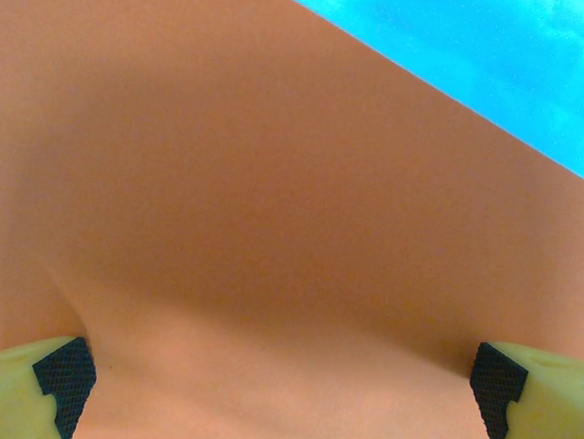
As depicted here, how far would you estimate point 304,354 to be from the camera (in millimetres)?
94

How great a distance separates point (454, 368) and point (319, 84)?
0.075 metres

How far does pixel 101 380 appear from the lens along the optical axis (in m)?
0.094

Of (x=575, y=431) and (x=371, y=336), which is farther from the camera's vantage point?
(x=371, y=336)

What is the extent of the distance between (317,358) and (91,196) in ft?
0.208

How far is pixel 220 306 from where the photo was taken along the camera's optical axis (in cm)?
9.0

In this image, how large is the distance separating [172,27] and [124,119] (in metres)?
0.021

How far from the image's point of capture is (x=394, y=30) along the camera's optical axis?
0.082 m

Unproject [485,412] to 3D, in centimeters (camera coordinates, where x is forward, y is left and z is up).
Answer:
(9.1, -4.5, -4.4)

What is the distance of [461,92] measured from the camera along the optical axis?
8.4cm

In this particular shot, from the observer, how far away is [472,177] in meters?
0.088

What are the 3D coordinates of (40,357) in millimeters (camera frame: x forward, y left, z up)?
(77, 51, -28)

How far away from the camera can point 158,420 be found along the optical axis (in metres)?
0.097

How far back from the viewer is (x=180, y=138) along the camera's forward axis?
80mm

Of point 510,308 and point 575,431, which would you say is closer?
point 575,431

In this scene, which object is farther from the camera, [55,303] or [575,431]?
[55,303]

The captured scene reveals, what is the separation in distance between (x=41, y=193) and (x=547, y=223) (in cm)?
11.2

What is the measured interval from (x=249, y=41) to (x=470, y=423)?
0.343 feet

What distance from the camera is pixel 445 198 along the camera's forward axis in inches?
3.47

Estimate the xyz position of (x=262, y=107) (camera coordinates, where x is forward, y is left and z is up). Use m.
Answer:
(0.081, 0.006, 0.023)
